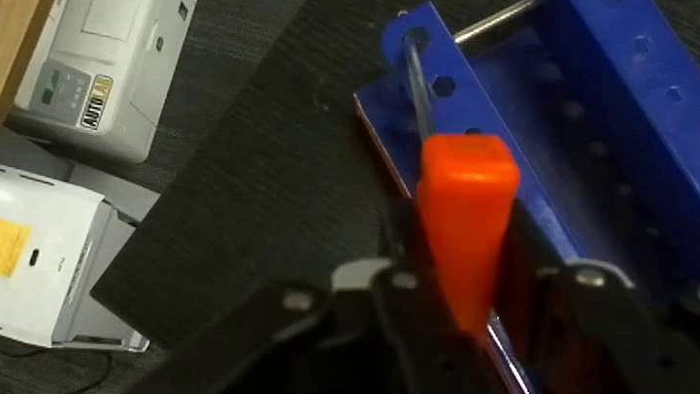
The photo places the point at column 387, row 142 at a depth of 324 mm.
The distance from the camera to the point at column 332, row 91 is 354 mm.
Depth-wise, of the point at column 206, row 33 and the point at column 15, row 193, the nearer is the point at column 15, row 193.
Of the point at column 613, row 214 and the point at column 289, row 54, the shallower in depth is the point at column 613, row 214.
The point at column 483, row 160 sits 150 mm from the camera.
